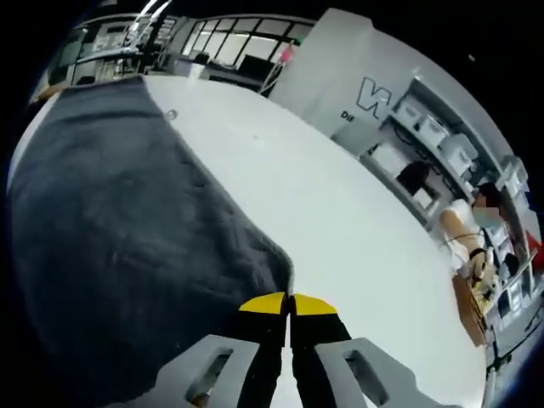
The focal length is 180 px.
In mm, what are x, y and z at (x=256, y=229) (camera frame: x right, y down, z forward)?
(-26, 18, 188)

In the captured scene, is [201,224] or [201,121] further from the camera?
[201,121]

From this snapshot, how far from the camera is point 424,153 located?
67.12 inches

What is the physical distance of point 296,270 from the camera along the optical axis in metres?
0.169

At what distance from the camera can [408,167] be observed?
169.3 centimetres

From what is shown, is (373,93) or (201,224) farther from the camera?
(373,93)

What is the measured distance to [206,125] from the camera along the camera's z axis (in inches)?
11.75

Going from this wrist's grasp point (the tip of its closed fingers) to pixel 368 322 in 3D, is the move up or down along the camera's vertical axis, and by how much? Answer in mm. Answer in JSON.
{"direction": "down", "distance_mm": 68}

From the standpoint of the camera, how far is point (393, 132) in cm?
185.8

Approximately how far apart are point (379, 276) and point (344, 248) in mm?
75

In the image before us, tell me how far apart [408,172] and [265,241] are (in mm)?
2192

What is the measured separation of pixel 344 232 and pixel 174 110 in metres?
0.402

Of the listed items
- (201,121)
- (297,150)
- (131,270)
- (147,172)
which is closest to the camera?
(131,270)

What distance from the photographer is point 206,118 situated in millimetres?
323

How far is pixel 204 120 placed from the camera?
31.2 centimetres

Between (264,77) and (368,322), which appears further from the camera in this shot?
(264,77)

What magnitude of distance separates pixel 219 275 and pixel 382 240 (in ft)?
0.988

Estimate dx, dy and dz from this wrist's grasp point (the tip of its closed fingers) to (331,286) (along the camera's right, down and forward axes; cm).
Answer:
(4.1, 2.2, 4.7)

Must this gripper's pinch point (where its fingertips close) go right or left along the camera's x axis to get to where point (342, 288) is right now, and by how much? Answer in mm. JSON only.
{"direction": "right", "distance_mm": 56}

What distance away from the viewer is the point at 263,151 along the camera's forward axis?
323 mm

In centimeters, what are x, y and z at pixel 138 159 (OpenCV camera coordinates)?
(-17.4, -6.4, 16.2)

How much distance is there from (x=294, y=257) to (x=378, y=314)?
13.3 cm

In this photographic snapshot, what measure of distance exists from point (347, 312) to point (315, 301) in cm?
9.7

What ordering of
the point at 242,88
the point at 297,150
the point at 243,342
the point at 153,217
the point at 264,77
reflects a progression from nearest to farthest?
the point at 243,342, the point at 153,217, the point at 297,150, the point at 242,88, the point at 264,77

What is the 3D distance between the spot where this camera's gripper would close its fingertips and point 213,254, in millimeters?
80

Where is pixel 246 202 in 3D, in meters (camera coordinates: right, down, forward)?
(-0.040, -0.011, 0.203)

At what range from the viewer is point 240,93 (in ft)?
2.309
